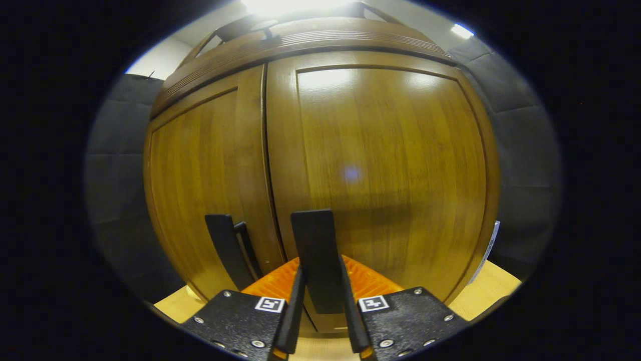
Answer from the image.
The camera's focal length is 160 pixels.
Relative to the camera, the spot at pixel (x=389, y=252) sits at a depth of 14 centimetres.
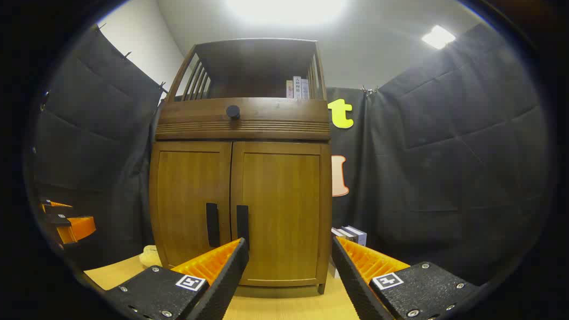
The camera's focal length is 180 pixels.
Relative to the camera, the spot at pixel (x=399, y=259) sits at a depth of 61 centimetres.
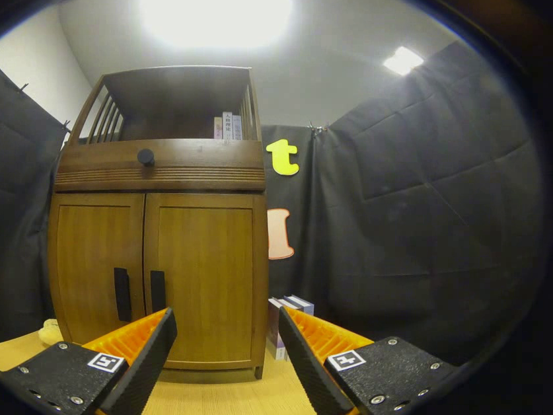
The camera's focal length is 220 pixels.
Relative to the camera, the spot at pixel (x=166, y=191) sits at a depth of 42 centimetres.
